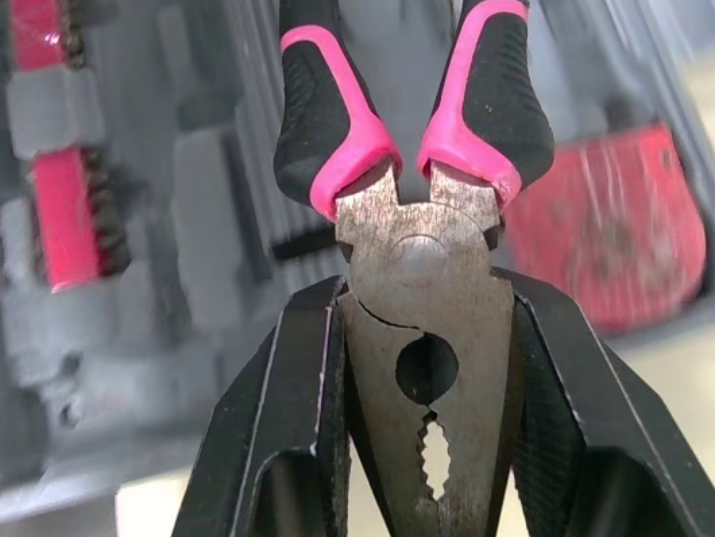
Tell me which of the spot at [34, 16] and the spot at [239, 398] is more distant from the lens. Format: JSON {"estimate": "spot at [34, 16]"}
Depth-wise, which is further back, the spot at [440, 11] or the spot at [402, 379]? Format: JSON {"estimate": "spot at [440, 11]"}
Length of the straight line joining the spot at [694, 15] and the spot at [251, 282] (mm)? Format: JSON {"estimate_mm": 167}
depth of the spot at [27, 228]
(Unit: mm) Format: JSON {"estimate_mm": 163}
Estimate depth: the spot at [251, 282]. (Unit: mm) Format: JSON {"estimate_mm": 161}
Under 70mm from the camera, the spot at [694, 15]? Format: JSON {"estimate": false}
